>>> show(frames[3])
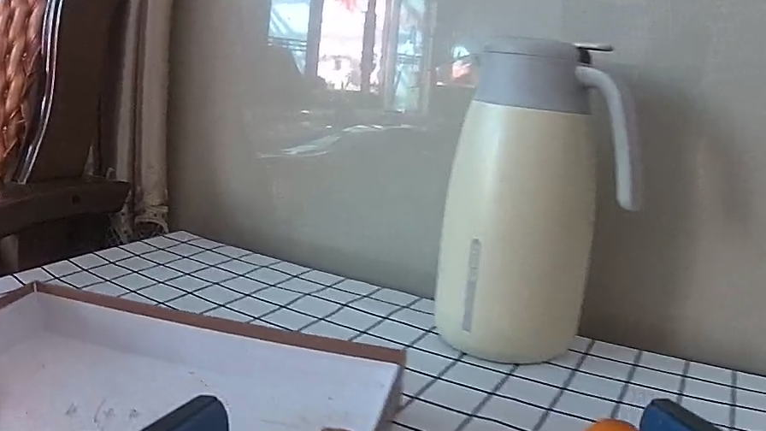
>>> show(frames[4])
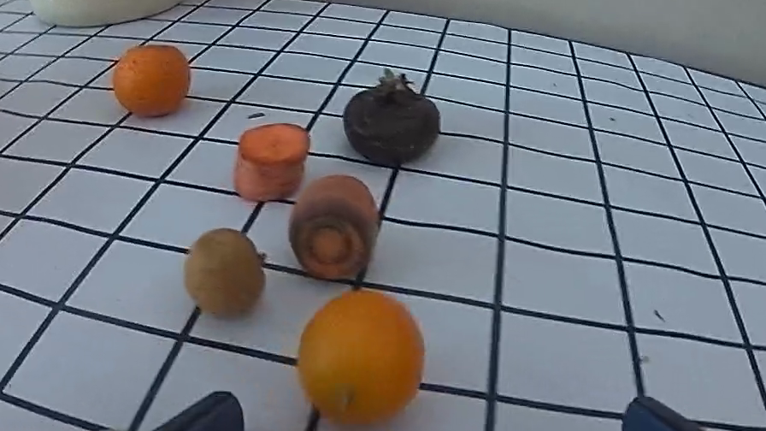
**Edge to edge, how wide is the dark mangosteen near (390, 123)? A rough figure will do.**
Approx. 0.04 m.

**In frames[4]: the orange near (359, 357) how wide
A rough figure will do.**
Approx. 0.03 m.

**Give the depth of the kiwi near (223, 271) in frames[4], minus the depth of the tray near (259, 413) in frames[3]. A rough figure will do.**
-0.24 m.

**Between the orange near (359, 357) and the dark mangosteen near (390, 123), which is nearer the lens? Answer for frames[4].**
The orange.

